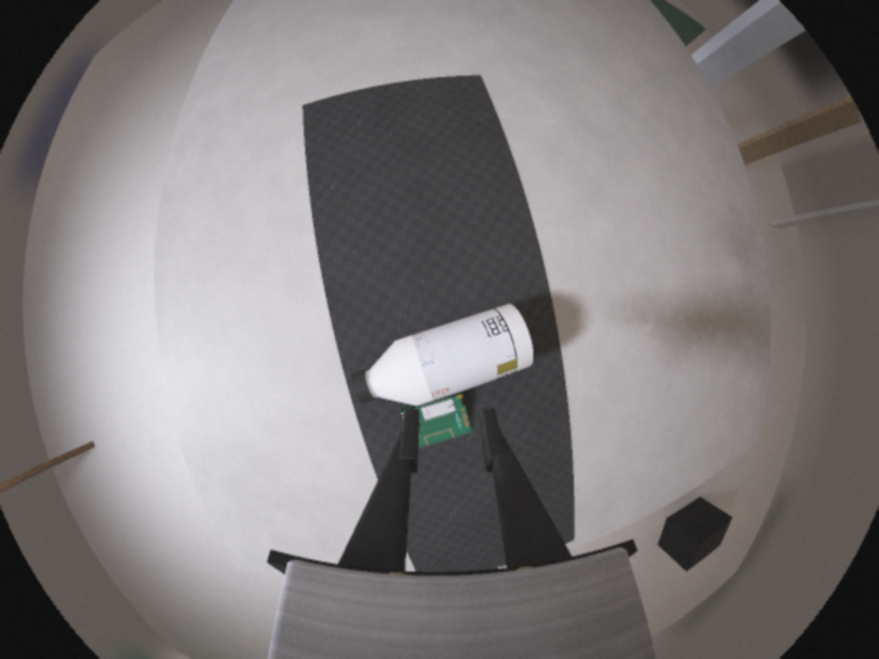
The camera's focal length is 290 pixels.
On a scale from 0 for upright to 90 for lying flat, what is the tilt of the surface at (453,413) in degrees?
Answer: 75 deg
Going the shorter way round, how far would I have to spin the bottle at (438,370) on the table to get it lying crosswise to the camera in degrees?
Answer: 18 deg
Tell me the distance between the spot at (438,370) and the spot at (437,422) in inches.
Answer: 3 inches
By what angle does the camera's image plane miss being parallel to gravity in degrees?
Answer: 84 deg
